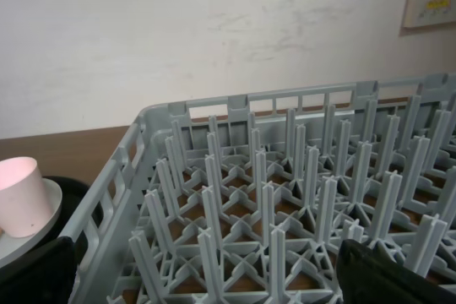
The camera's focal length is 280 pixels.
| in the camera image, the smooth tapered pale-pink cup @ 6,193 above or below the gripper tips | above |
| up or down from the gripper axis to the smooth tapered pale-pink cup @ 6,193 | down |
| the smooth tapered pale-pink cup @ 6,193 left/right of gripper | left |
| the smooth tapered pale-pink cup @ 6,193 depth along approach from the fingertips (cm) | 17.9 |
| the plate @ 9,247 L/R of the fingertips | left |
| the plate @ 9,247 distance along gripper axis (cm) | 18.7 |
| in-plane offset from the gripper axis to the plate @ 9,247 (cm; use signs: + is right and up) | [-24.8, -18.2] |
